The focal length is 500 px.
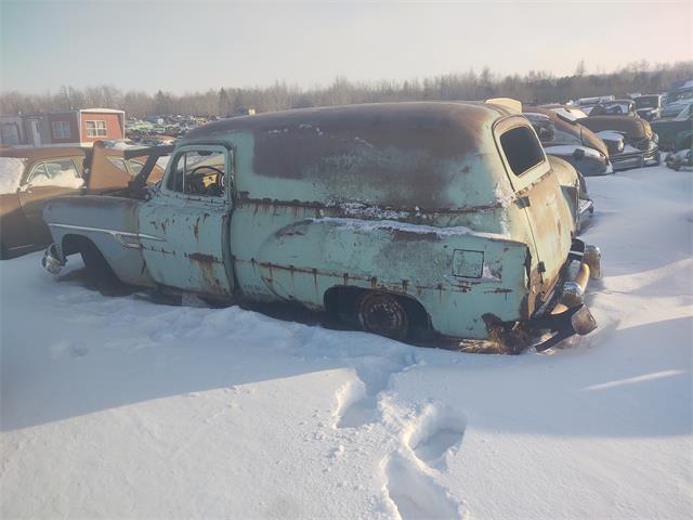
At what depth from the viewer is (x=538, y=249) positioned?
3727 mm

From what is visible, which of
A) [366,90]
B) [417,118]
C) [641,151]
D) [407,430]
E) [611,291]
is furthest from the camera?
[366,90]

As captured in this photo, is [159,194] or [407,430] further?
[159,194]

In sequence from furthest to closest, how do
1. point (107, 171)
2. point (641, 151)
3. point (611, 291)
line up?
point (641, 151)
point (107, 171)
point (611, 291)

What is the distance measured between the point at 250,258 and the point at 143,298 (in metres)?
1.81

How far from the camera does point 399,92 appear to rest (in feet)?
194

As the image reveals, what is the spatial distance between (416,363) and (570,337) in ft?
4.31

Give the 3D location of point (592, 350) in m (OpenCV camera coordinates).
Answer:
(1.83, 0.67, 3.74)

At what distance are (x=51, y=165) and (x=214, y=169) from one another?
483 cm

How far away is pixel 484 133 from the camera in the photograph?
3754mm

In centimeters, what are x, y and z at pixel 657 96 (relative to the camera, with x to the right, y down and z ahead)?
(1712, -896, 2775)

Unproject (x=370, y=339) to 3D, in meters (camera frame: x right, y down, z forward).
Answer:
(0.19, 0.63, 3.97)

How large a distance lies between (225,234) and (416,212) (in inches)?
68.0

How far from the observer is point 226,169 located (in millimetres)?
4469

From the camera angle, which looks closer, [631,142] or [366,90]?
[631,142]

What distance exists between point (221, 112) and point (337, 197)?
2440 inches

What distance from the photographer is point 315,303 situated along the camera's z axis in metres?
4.23

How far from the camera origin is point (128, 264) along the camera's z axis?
5324mm

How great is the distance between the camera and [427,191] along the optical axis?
3.75m

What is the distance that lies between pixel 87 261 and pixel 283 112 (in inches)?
116

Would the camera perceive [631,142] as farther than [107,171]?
Yes

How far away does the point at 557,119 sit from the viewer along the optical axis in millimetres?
11352

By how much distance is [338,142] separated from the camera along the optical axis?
159 inches
